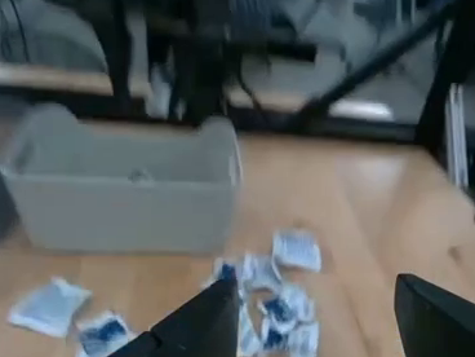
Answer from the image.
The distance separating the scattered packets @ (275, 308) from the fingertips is 9.8 inches.
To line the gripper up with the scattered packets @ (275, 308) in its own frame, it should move 0.4 inches to the left and 5.4 inches down.
